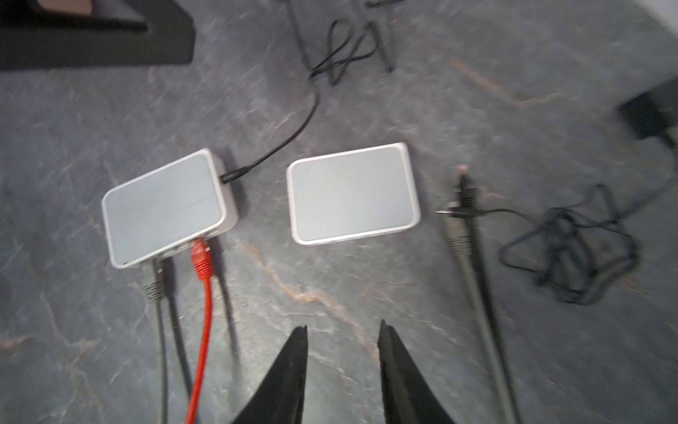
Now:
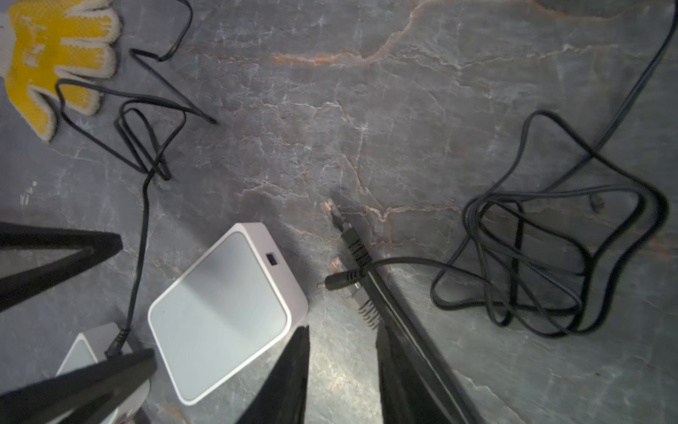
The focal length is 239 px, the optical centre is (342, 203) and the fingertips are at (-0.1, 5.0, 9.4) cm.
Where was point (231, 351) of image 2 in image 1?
[357, 220]
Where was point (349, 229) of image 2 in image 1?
[468, 188]
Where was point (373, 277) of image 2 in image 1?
[471, 224]
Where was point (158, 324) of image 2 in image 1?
[297, 177]
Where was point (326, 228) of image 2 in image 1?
[444, 182]
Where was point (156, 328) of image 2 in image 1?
[293, 178]
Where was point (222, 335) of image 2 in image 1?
[354, 208]
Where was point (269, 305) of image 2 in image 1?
[404, 204]
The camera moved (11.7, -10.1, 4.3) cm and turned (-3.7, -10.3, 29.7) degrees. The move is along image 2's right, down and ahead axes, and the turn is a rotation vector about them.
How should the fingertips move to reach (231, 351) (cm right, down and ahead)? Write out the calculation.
In image 1: (357, 220)
Lens distortion: small
With the camera's turn undone = (357, 220) rotated by (3.7, 10.3, -29.7) degrees = (402, 184)
Shift in x = 402 - 231 = 171 px
Pixels from centre = 402 - 342 = 60 px
Depth = (focal length · move right - pixels from centre · move ahead) / shift = (239 · 11.7 - 60 · 4.3) / 171 = (2796.3 - 258) / 171 = 2538.3 / 171 = 14.8 cm
Right of the camera ≈ -7.0 cm
Down from the camera ≈ 8.6 cm
From the fingertips = (right, down, depth) - fingertips = (-7.0, 8.6, 14.8) - (-0.1, 5.0, 9.4) = (-6.9, 3.6, 5.4) cm
Would the fingertips close on that exact spot? no
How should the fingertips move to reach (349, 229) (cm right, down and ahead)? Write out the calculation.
In image 1: (468, 188)
Lens distortion: small
With the camera's turn undone = (468, 188) rotated by (3.7, 10.3, -29.7) degrees = (497, 90)
Shift in x = 497 - 349 = 148 px
Pixels from centre = 497 - 342 = 155 px
Depth = (focal length · move right - pixels from centre · move ahead) / shift = (239 · 11.7 - 155 · 4.3) / 148 = (2796.3 - 666.5) / 148 = 2129.8 / 148 = 14.4 cm
Right of the camera ≈ 0.4 cm
Down from the camera ≈ 1.4 cm
From the fingertips = (right, down, depth) - fingertips = (0.4, 1.4, 14.4) - (-0.1, 5.0, 9.4) = (0.5, -3.6, 5.0) cm
Would the fingertips close on that exact spot? no
